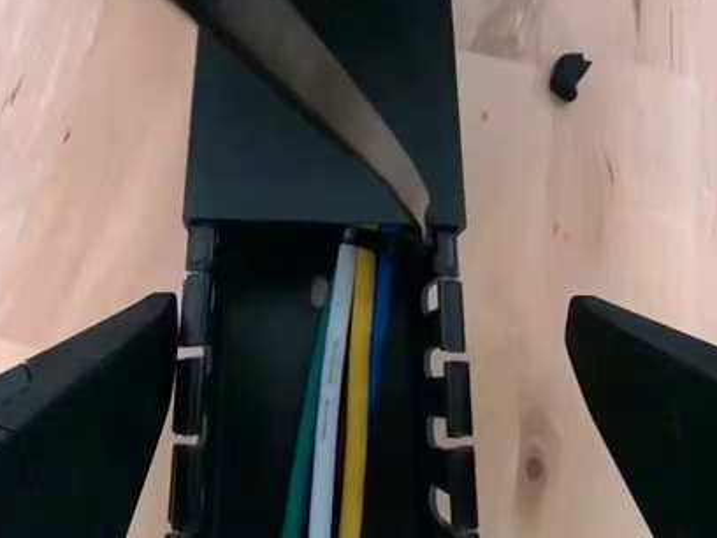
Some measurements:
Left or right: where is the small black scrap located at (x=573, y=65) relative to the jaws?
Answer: right
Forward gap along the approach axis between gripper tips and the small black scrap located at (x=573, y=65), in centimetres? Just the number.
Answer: 7.3
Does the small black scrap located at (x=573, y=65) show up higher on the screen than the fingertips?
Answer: yes
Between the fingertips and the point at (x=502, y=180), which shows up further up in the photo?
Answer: the point at (x=502, y=180)
